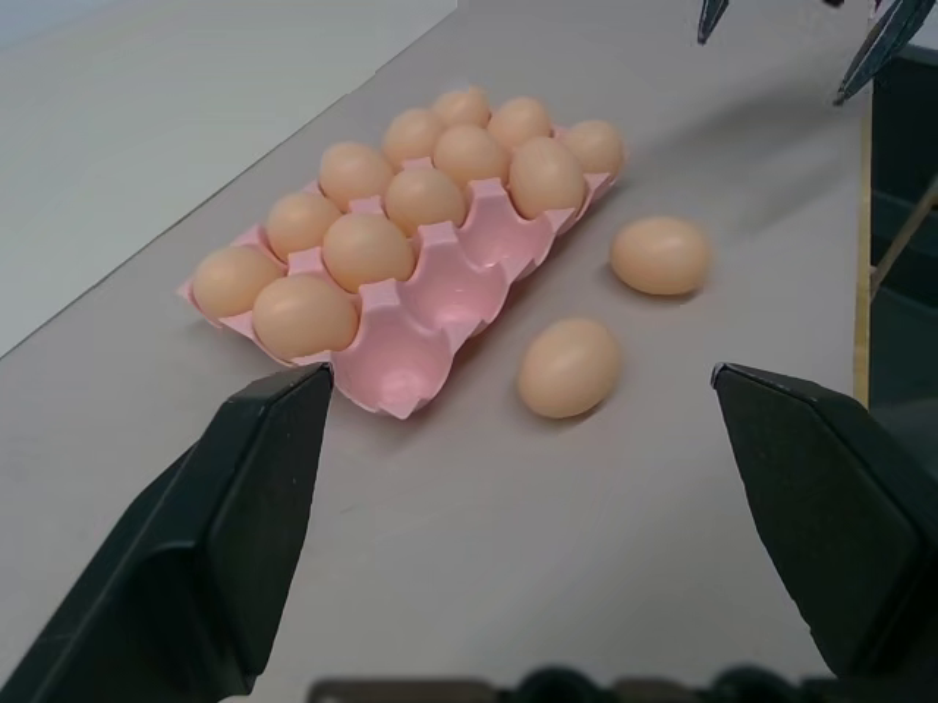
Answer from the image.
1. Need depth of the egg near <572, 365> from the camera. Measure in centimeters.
21.9 cm
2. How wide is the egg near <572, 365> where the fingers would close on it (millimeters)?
45 mm
